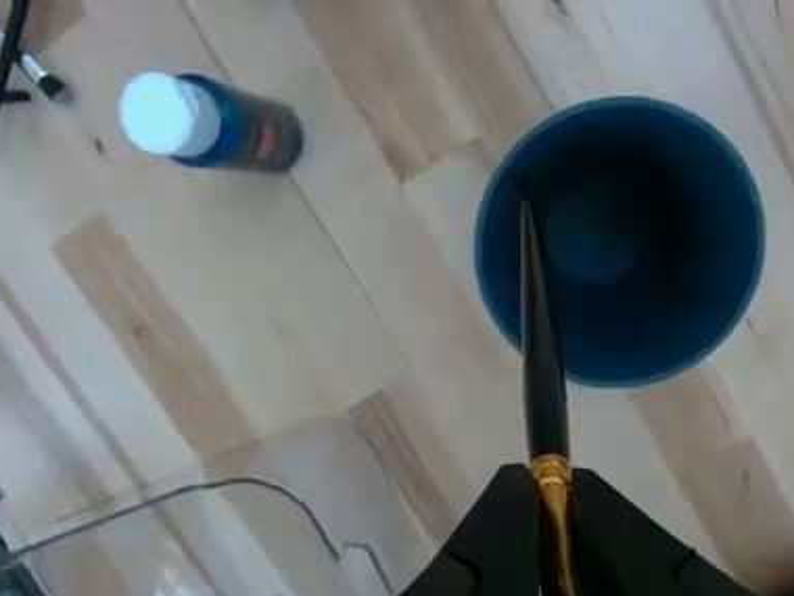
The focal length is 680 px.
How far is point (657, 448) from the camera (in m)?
0.346
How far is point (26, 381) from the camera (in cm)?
37.3
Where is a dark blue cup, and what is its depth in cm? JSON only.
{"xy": [661, 262], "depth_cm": 28.1}
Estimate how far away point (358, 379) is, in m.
0.353
